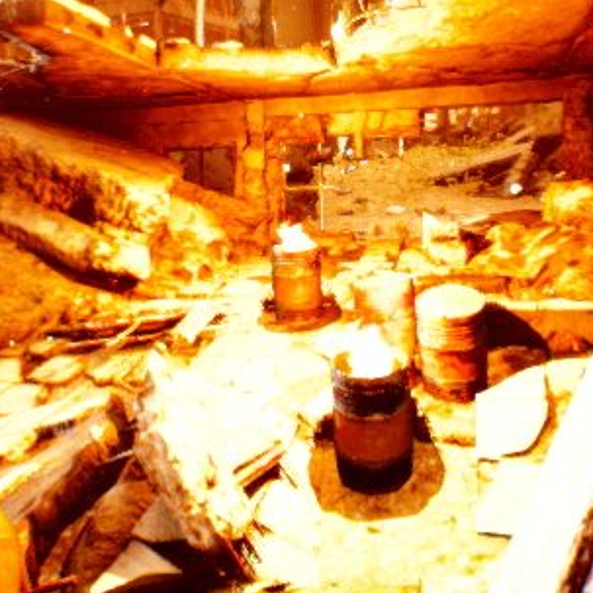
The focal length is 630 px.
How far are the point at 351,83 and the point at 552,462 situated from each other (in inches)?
282

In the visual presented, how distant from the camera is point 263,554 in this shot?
3970 mm

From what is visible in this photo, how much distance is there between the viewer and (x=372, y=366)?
4846 mm

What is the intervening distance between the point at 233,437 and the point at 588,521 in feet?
7.88

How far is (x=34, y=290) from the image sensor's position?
792cm

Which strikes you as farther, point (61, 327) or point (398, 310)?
point (61, 327)

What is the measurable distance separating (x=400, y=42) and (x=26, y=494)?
17.7 ft

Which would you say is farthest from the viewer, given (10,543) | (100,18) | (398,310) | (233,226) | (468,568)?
(233,226)

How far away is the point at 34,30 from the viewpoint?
19.0 ft

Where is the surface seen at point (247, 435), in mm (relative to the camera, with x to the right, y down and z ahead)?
(-303, 836, 4295)

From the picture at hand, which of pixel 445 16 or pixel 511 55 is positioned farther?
pixel 511 55

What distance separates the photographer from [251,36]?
383 inches

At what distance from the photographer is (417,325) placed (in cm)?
523

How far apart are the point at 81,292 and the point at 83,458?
4.13 m

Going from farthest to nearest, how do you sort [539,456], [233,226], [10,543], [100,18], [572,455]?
[233,226]
[100,18]
[539,456]
[10,543]
[572,455]

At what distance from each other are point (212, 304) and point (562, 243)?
13.2 ft

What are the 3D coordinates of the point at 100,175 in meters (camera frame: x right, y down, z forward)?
(-2.56, -1.64, 8.17)

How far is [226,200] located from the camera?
9.72m

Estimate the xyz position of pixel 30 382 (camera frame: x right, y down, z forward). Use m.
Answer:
(-2.63, 0.77, 6.63)

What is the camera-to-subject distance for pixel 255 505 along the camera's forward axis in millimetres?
4271

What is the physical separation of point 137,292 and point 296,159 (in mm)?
6507

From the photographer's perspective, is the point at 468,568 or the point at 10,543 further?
the point at 468,568

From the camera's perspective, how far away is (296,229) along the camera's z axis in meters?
10.9
